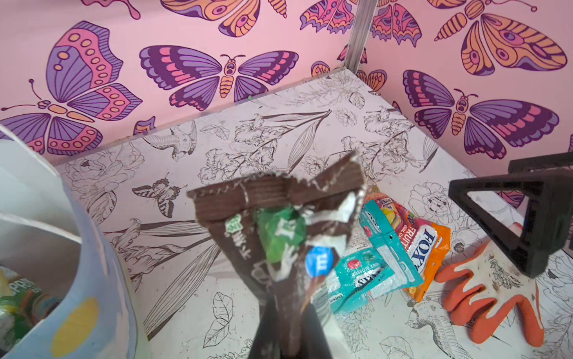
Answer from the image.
1. Tell me how far it is between the point at <519, 253> and the point at <68, 167>. Use centimetres.
66.5
2. Could you work out the distance between the point at <445, 132> and the point at <461, 265> (centimetres)?
35.5
3. What's the distance to the point at <461, 265> from the camera position (centimetres)?
42.2
